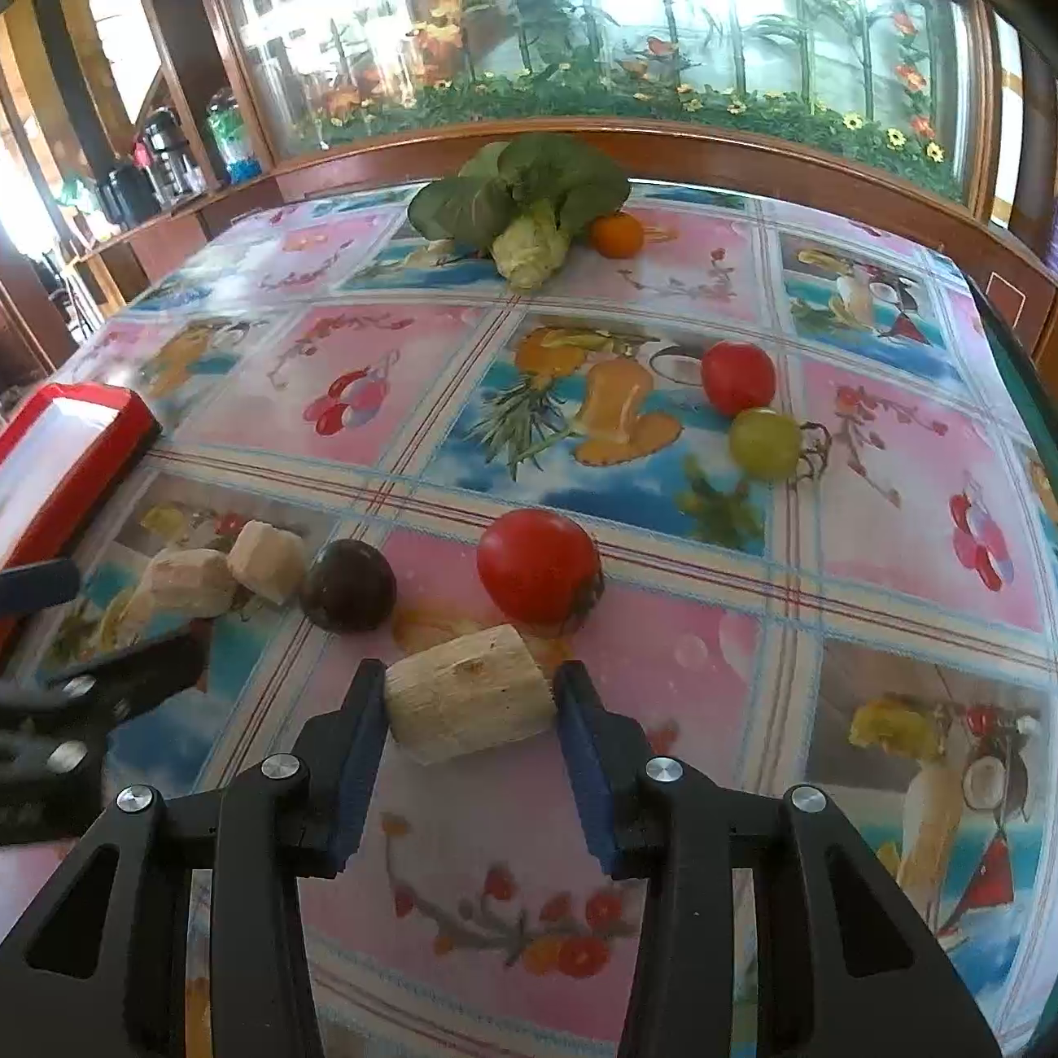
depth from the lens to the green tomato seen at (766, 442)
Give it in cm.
about 14.3 cm

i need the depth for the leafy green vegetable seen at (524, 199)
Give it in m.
about 0.228 m

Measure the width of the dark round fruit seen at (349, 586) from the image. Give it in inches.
about 1.1 in

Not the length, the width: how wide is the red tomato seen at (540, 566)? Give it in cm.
about 3.6 cm

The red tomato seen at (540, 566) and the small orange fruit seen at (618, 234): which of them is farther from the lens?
the small orange fruit

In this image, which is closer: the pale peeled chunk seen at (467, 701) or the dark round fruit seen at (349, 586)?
the pale peeled chunk

